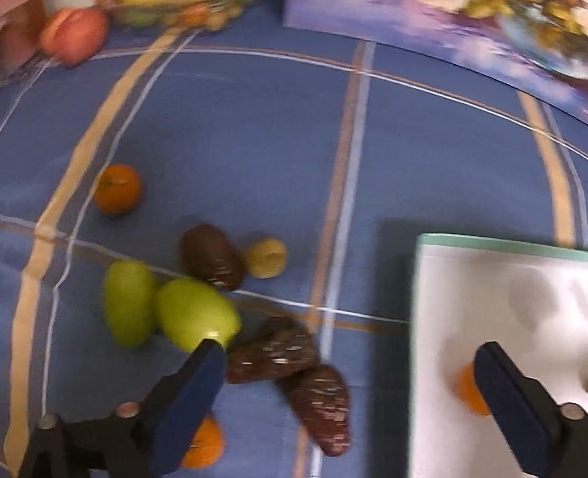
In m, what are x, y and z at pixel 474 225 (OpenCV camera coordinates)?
(0.136, -0.011, 0.217)

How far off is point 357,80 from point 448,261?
185mm

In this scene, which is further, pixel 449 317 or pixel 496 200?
pixel 496 200

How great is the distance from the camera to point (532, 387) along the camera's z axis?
0.209 feet

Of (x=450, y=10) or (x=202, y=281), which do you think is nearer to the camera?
(x=202, y=281)

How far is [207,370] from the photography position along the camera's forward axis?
9.6cm

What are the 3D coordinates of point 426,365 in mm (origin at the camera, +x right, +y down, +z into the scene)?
(81, 80, 179)

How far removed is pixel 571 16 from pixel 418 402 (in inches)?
16.53

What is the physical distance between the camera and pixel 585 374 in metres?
0.168

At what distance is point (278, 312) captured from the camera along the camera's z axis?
194 millimetres

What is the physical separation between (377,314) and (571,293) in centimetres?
18.1

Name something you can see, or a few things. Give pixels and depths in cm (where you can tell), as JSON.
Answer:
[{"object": "blue cloth", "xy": [237, 132], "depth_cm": 24.3}, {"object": "orange", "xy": [468, 388]}]

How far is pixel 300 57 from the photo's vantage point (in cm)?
28.4

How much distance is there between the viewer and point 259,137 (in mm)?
242

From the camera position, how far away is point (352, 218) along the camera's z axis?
8.58 inches

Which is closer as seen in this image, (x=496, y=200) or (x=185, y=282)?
(x=185, y=282)

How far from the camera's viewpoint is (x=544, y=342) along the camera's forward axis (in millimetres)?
181

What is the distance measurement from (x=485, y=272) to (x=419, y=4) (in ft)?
0.916
